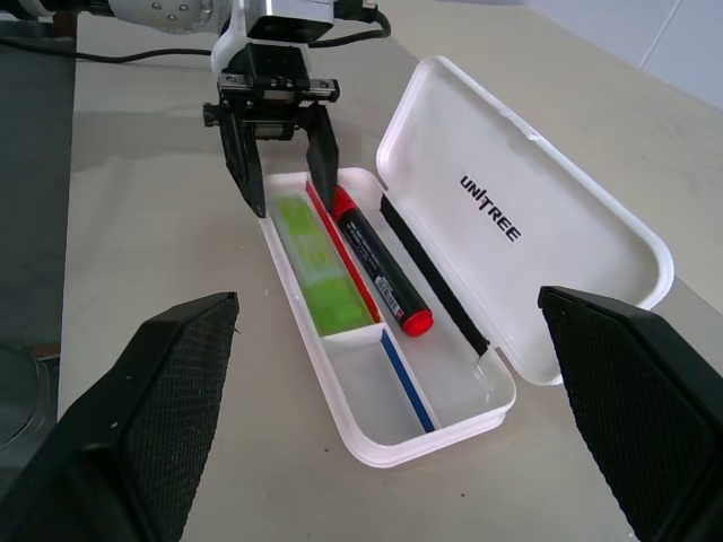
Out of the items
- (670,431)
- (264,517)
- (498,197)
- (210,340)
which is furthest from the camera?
(498,197)

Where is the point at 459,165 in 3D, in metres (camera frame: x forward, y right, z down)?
(0.266, 0.063, -0.064)

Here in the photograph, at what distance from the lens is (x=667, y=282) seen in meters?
0.17

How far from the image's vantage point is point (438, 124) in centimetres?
28.0

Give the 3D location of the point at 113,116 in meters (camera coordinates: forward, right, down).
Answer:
(0.371, -0.203, -0.130)

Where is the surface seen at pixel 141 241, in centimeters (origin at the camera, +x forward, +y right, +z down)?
(27.3, -13.1, -1.9)

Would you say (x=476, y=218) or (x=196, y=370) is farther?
(x=476, y=218)

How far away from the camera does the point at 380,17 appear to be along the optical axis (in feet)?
0.98

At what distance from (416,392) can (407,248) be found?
11.0 cm

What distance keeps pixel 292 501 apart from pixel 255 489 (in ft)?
0.05

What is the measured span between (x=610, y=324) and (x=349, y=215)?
21.9 cm

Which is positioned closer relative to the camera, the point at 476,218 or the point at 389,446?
the point at 389,446

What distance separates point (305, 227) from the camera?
0.28 metres

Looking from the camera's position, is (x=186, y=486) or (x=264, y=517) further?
(x=264, y=517)

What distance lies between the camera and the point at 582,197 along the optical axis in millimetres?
204

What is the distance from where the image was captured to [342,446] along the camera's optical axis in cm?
20.2

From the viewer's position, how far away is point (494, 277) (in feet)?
0.80

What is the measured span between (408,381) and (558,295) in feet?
0.42

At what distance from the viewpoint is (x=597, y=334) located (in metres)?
0.08

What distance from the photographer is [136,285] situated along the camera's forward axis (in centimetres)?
24.9

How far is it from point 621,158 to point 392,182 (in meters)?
0.29

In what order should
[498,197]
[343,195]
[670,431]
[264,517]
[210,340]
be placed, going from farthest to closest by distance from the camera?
1. [343,195]
2. [498,197]
3. [264,517]
4. [210,340]
5. [670,431]
